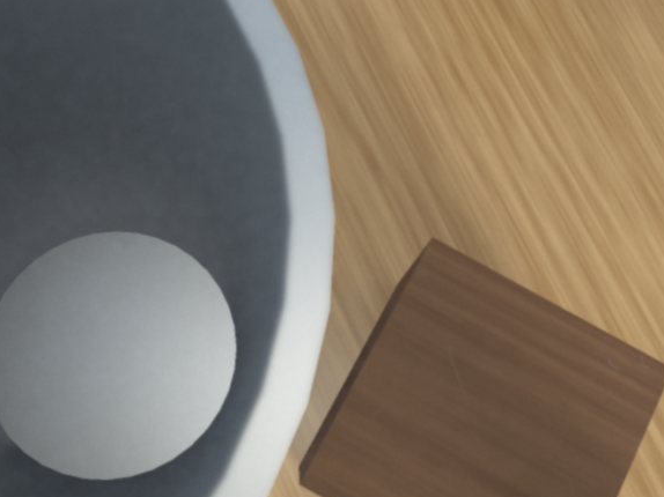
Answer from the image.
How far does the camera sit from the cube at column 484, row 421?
~108 millimeters
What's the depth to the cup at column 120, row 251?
~149 millimeters
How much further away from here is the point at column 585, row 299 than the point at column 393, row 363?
~46 millimeters
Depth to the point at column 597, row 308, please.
~155 millimeters
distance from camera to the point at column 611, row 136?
~163 millimeters
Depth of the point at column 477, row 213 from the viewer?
~158 millimeters
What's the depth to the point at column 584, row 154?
~162 millimeters
